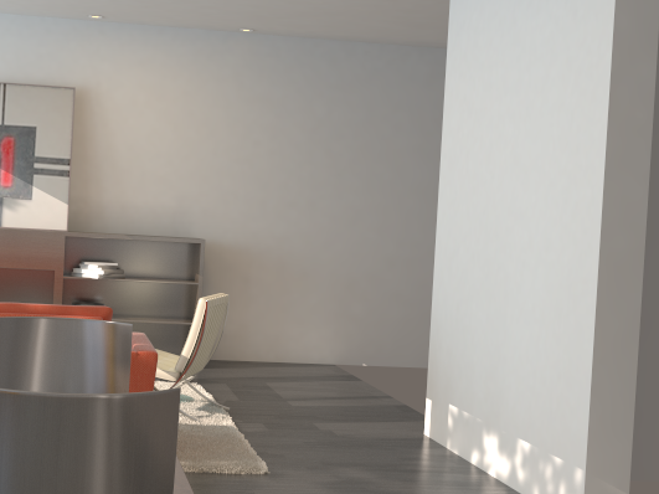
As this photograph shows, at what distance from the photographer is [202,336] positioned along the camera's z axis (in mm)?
7008

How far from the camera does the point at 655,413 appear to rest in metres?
6.40

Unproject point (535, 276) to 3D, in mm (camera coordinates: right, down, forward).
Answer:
(1054, 150, 5809)

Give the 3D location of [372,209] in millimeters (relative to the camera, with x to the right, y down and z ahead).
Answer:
(417, -370, 10853)

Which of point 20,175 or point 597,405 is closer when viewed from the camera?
point 597,405

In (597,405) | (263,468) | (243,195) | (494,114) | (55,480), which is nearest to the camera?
(55,480)

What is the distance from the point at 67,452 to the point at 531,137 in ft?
14.0

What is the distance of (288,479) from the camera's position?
5.74 meters

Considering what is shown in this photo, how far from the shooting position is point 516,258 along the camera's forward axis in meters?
6.05

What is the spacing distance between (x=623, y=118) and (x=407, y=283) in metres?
5.89

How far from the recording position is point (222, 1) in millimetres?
9070

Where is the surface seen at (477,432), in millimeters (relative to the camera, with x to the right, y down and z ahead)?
(844, 1070, 6467)

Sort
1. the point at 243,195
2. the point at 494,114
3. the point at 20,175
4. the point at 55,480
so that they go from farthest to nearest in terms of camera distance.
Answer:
the point at 243,195 → the point at 20,175 → the point at 494,114 → the point at 55,480

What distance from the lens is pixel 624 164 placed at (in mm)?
5172

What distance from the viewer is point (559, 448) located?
5.44 meters

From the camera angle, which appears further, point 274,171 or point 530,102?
point 274,171

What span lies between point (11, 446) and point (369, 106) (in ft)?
29.3

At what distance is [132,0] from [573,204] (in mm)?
5032

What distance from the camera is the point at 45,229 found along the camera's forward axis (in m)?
9.75

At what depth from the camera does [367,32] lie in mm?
10250

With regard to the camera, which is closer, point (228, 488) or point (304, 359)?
point (228, 488)

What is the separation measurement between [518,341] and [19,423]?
165 inches

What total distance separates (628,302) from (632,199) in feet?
1.55
